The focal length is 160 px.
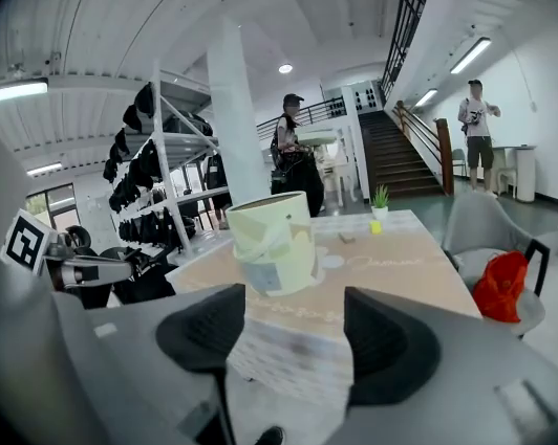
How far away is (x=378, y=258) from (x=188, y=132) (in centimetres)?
132.1

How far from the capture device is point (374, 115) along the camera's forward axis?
14.376ft

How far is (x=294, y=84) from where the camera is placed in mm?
4718

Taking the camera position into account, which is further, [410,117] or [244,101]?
[410,117]

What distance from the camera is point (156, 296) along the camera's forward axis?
986 millimetres

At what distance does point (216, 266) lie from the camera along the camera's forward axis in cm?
50.5

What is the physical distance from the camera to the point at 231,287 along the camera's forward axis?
0.307 ft

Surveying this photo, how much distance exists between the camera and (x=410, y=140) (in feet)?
9.56

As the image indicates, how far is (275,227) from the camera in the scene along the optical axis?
10.63 inches

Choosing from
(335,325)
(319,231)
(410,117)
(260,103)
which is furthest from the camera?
(260,103)

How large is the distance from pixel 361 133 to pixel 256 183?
7.114 ft

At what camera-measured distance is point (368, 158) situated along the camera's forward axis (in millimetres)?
2218

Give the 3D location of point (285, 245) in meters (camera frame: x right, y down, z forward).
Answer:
(0.012, 0.041, 0.281)

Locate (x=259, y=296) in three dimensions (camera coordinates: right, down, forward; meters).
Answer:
(-0.042, 0.156, 0.320)

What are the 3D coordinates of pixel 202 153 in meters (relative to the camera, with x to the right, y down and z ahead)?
(-0.736, -0.645, 1.364)

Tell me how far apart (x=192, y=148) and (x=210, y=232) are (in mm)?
839

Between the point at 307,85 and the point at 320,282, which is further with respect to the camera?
the point at 307,85

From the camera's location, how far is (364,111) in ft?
15.12

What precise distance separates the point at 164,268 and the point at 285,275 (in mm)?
1163

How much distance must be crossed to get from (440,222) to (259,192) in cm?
193.2

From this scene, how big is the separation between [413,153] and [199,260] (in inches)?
168.64

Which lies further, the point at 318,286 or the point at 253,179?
the point at 253,179

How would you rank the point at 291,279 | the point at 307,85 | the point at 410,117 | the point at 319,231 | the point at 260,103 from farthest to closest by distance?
1. the point at 260,103
2. the point at 307,85
3. the point at 410,117
4. the point at 319,231
5. the point at 291,279
